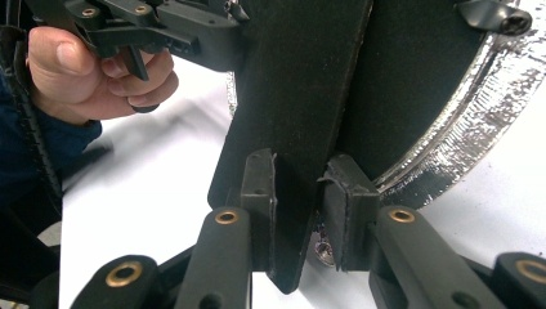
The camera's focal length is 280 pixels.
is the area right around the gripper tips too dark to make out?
no, it's bright enough to see the tips clearly against the pale surface.
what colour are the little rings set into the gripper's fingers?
they're a brassy gold colour.
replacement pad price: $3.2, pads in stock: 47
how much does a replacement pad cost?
$3.2
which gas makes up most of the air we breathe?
nitrogen makes up most of it, at about 78 percent.
Looking at this photo, is the surface at (508, 198) or the surface at (348, 220) farther from where the picture was taken?
the surface at (508, 198)
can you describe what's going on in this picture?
a black gripper has its two jaws around the end of a flat black piece, over a white surface. behind it there's a round-edged dark object with a shiny silvery rim, and at the upper left a hand is holding another black device.
